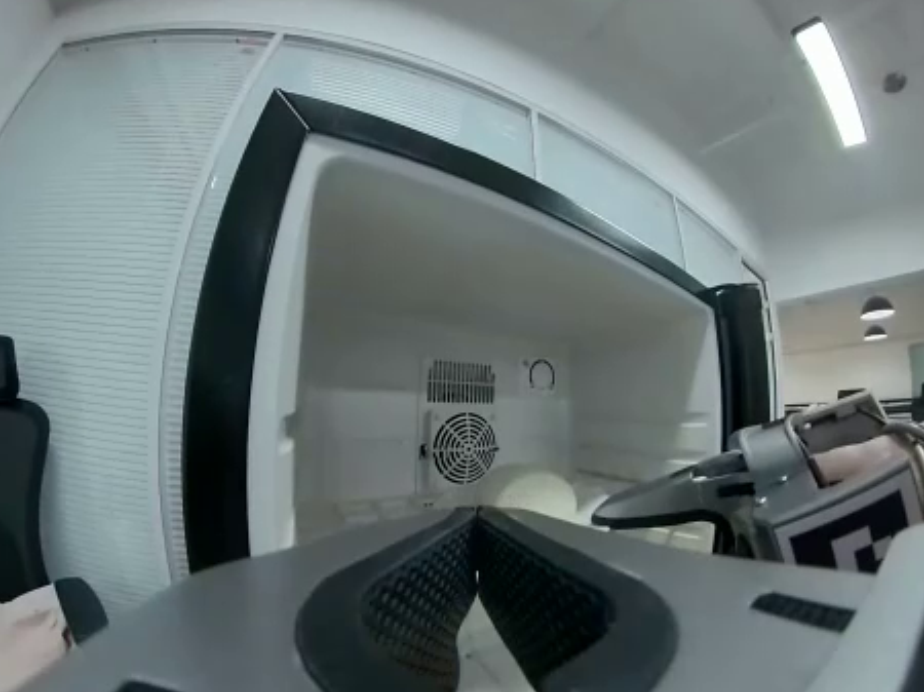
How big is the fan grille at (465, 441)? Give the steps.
True span ≈ 8.0 cm
Opposite edges: (465, 413), (465, 483)
Apparent span = 483 − 413 = 70 px
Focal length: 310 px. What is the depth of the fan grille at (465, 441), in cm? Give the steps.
Distance = focal length × true span / apparent span = 310 × 8.0 / 70 = 35.4 cm
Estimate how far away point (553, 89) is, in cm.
123.1
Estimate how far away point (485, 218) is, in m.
0.146
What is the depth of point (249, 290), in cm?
8.6
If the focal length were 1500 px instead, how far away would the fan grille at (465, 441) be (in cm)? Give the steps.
Distance = focal length × true span / apparent span = 1500 × 8.0 / 70 = 171.4 cm
